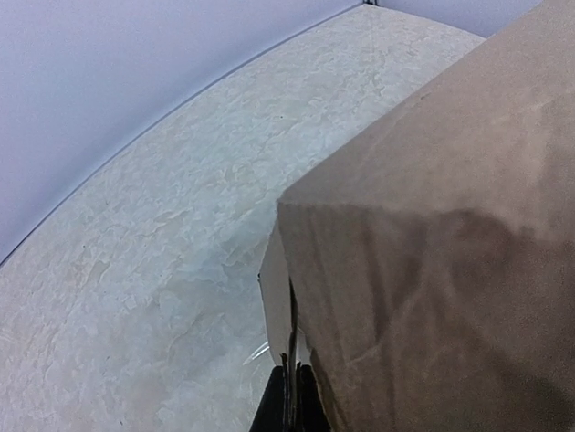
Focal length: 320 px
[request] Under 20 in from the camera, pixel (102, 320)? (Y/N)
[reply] Y
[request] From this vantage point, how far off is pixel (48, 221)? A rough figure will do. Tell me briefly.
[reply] The camera sees pixel (48, 221) at a depth of 17 in.
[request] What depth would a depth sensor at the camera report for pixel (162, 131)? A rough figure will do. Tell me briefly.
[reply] The scene depth at pixel (162, 131) is 19 in.
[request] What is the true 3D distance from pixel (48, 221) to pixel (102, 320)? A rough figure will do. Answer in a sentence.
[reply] A straight line from pixel (48, 221) to pixel (102, 320) would be 10 in long.
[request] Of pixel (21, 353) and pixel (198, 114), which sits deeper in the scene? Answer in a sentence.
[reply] From the camera's viewpoint, the farther of pixel (21, 353) and pixel (198, 114) is pixel (198, 114).
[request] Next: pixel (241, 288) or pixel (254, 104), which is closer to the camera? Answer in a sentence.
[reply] For pixel (241, 288) versus pixel (254, 104), closer to the camera is pixel (241, 288).
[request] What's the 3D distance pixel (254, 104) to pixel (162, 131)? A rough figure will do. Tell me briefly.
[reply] The straight-line distance between pixel (254, 104) and pixel (162, 131) is 6 in.
